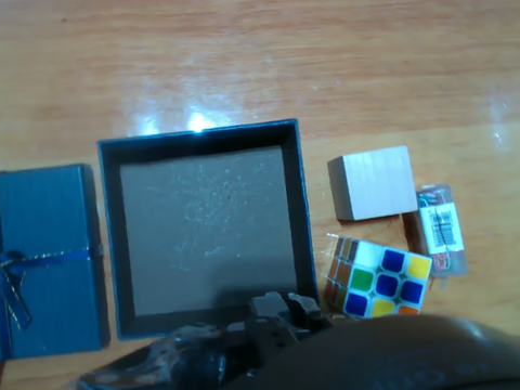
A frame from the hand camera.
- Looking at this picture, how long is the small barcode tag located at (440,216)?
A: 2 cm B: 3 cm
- B
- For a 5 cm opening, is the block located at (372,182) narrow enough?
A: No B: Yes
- A
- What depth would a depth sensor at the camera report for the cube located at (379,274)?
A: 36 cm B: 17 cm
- A
